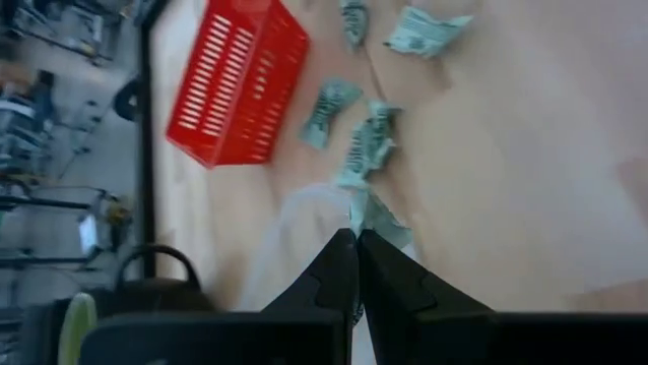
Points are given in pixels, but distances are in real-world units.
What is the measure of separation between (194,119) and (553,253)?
325mm

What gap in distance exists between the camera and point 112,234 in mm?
2755

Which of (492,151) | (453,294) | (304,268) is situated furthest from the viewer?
(304,268)

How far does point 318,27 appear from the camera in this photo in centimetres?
29.4

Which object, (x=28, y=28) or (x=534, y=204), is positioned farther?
(x=28, y=28)

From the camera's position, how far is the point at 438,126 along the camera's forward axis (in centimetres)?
20.4

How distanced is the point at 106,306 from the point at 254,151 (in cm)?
16.9

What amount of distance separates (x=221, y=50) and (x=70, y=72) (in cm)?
471.2

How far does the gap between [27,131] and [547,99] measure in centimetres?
454.6

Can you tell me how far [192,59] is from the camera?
32.6cm

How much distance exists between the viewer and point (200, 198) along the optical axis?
37.8 centimetres

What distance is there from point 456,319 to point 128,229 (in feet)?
9.829

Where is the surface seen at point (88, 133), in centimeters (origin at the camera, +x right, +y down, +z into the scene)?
(-261.2, -54.2, 364.6)

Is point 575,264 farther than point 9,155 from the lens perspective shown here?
No

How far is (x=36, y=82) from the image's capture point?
3.608m

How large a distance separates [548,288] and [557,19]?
13.7cm

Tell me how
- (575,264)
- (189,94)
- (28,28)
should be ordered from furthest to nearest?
(28,28) > (189,94) > (575,264)

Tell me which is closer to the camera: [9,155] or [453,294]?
[453,294]

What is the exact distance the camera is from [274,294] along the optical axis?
0.274 meters

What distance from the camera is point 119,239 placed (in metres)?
2.675

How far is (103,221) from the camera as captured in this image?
109.59 inches

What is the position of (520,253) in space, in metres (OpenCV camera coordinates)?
(0.099, 0.036, 0.163)

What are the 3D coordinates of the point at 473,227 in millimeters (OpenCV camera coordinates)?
(83, 25, 181)
